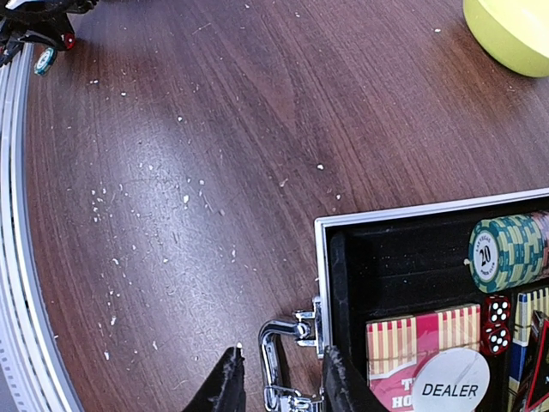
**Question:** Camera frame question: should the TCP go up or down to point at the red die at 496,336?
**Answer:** down

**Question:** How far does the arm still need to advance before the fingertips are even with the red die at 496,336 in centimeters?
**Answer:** around 1.9 centimeters

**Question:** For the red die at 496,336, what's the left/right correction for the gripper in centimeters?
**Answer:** right by 12.2 centimeters

